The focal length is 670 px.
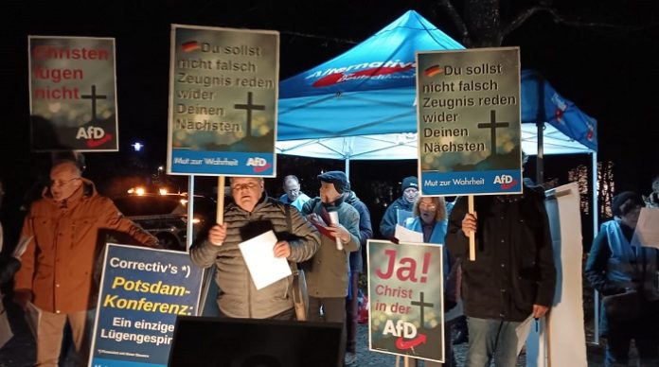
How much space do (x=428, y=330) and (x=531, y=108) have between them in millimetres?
2084

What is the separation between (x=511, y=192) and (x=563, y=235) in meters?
0.50

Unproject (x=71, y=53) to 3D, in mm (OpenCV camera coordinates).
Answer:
(-1760, -888, 4551)

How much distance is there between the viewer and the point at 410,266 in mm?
5035

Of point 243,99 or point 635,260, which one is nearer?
point 243,99

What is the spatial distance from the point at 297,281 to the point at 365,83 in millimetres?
2706

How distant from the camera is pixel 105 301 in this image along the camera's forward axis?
4.64 m

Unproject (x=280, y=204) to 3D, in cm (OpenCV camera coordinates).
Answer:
(-32, 14, 434)

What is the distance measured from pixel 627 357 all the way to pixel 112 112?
4619mm

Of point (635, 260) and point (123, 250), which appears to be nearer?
point (123, 250)

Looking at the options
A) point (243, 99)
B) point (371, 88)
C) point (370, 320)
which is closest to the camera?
point (243, 99)

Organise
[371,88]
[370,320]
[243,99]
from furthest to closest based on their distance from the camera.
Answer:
[371,88] > [370,320] > [243,99]

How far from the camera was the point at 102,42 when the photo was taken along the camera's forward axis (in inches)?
180

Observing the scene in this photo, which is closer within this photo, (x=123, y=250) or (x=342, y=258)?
(x=123, y=250)

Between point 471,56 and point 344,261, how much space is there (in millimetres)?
2345

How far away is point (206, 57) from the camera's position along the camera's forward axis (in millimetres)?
4242

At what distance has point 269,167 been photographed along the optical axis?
4.25 meters

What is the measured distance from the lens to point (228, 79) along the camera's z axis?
4254mm

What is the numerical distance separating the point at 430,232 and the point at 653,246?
1733 millimetres

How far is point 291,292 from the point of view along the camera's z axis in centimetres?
423

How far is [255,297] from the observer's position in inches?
161

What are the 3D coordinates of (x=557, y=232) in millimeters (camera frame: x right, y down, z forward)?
(1555, 333, 4555)

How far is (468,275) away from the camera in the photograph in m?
4.51
